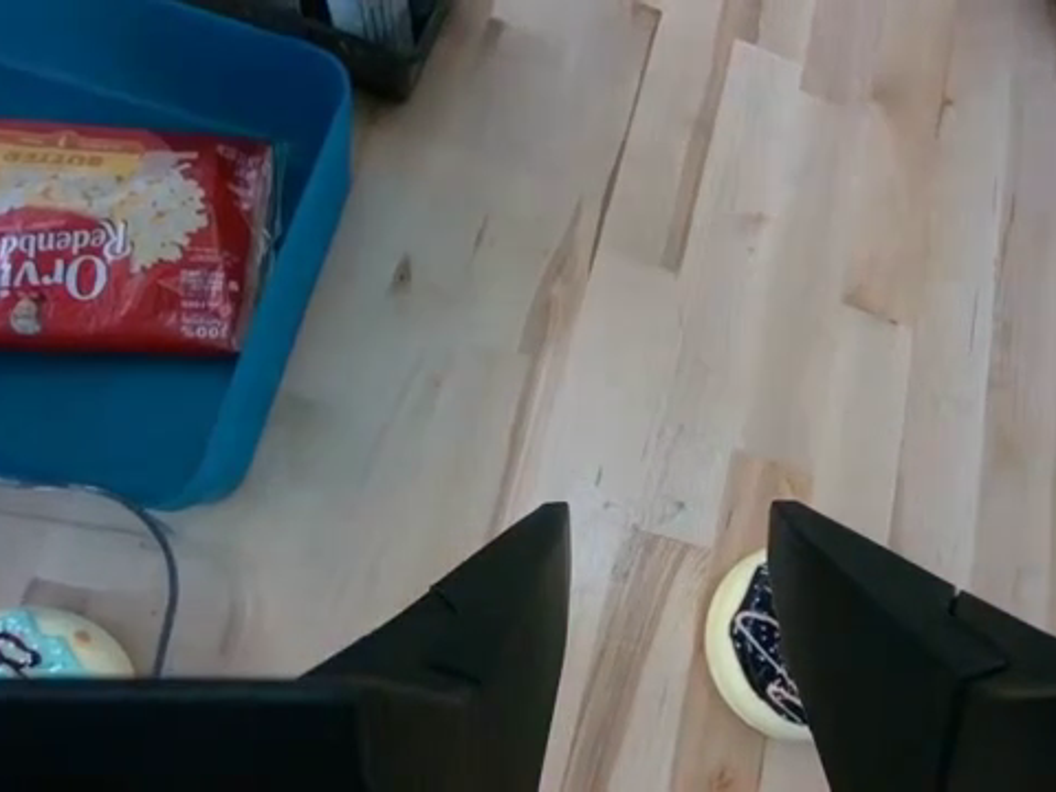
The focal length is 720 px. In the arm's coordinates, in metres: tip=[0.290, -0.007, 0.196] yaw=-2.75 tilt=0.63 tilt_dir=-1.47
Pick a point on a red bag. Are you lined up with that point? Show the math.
Red bag: pixel (84, 229)
Spot straight below the gripper: (538, 567)
Offset right in the picture: about -0.185 m
Offset up in the picture: about 0.128 m
Picture right, in the arm's axes = (cos(yaw), sin(yaw)) = (cos(-2.75), sin(-2.75)) = (-0.924, -0.382)
Picture up, in the arm's axes = (-sin(yaw), cos(yaw)) = (0.382, -0.924)
Move = offset right * picture right + offset up * picture up = -0.185 * (-0.924, -0.382) + 0.128 * (0.382, -0.924) = (0.220, -0.048) m
New position = tip + move = (0.290, -0.007) + (0.220, -0.048) = (0.510, -0.055) m
Distance to move = sqrt(0.220^2 + (-0.048)^2) = 0.225 m
Lined up (within 0.02 m)? 0.225 >= 0.02, so no
